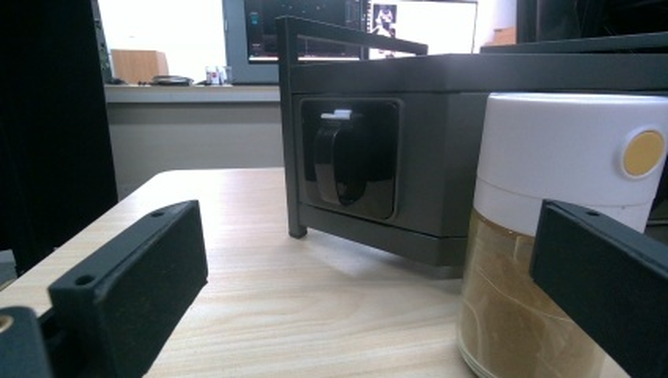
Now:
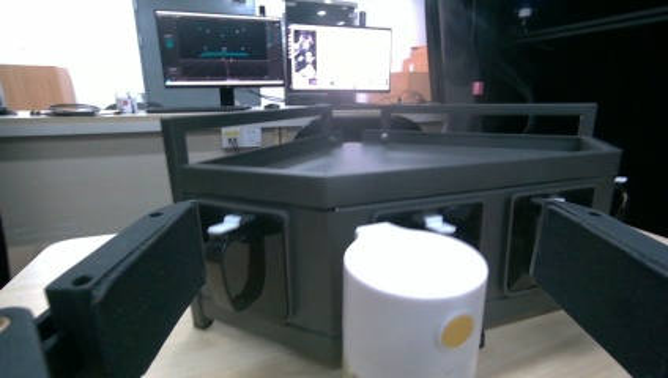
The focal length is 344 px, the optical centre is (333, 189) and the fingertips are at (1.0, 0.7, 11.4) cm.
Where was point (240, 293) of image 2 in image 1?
[345, 191]
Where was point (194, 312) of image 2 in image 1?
[290, 221]
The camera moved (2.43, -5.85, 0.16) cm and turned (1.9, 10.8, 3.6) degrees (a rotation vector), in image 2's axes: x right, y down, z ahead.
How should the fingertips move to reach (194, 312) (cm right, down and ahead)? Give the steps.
Match in image 1: (290, 221)
Lens distortion: small
With the camera's turn undone = (290, 221) rotated by (-1.9, -10.8, -3.6) degrees = (224, 239)
Parallax in y = 239 − 312 = -73 px
Pixels from centre = 239 − 189 = 50 px
Depth = (focal length × move down − pixels from centre × move ahead) ÷ parallax = (344 × (-5.85) − 50 × 0.16) ÷ (-73) = (-2012.4 − 8) ÷ (-73) = -2020.4 ÷ (-73) = 27.7 cm
Right of the camera = (x − centre x) × depth ÷ focal length = (194 − 333) × 27.7 ÷ 344 = -11.2 cm
Down from the camera = (y − centre y) × depth ÷ focal length = (312 − 189) × 27.7 ÷ 344 = 9.9 cm
From the fingertips = (right, down, depth) − fingertips = (-11.2, 9.9, 27.7) − (1.0, 0.7, 11.4) = (-12.2, 9.2, 16.3) cm
Between the fingers? no
